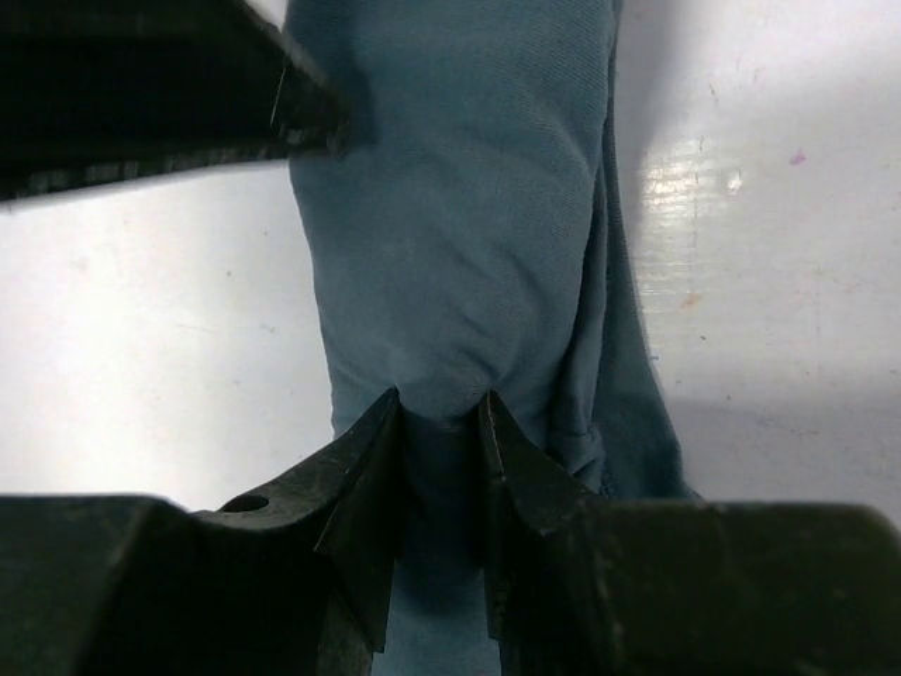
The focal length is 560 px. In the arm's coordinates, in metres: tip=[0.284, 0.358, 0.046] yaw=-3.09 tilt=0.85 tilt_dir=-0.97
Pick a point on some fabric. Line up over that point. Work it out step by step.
Fabric: at (468, 238)
Where the gripper would land: (505, 374)
Offset right in the image ≈ 0.013 m (measured in the arm's xy plane; from this camera angle, the point appears left of the landing spot)
Offset up in the image ≈ 0.044 m
Image right, in the arm's axes = (cos(yaw), sin(yaw)) = (cos(-3.09), sin(-3.09)) = (-0.999, -0.052)
Image up, in the arm's axes = (-sin(yaw), cos(yaw)) = (0.052, -0.999)
Move = offset right × image right + offset up × image up = 0.013 × (-0.999, -0.052) + 0.044 × (0.052, -0.999) = (-0.011, -0.045) m
Goal = tip + move = (0.284, 0.358) + (-0.011, -0.045) = (0.273, 0.313) m
Length of the move = √((-0.011)² + (-0.045)²) = 0.046 m
Lined up before the move (within 0.02 m)? 0.046 ≥ 0.02, so no
